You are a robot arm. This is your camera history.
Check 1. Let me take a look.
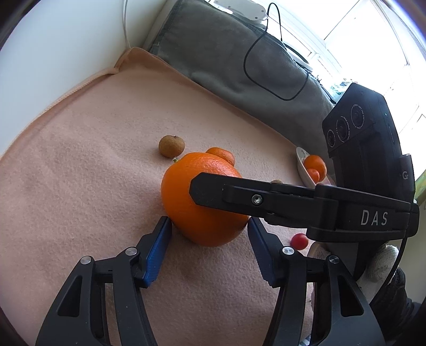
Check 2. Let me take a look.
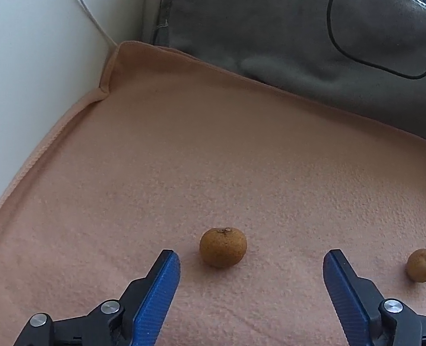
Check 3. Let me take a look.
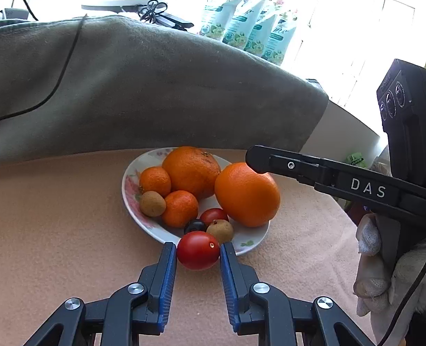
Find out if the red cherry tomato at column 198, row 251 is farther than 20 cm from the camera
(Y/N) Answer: N
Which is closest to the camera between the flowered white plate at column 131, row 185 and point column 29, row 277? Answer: point column 29, row 277
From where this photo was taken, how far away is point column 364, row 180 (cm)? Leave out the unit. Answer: 9.0
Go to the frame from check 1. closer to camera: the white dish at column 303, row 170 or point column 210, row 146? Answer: point column 210, row 146
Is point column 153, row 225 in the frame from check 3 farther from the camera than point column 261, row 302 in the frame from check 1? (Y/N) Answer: Y
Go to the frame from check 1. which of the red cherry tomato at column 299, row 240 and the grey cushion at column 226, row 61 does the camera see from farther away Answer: grey cushion
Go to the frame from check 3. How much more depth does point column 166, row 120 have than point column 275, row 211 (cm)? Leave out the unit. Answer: 6.3
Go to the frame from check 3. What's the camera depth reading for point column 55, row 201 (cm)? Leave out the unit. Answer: 18.9
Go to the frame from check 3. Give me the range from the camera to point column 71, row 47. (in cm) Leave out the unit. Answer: 16.2
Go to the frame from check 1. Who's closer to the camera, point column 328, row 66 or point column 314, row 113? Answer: point column 314, row 113
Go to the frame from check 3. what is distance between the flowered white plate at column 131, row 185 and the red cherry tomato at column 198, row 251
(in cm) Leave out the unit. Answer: 13.6
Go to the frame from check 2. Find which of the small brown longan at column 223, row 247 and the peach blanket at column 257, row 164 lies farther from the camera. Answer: peach blanket
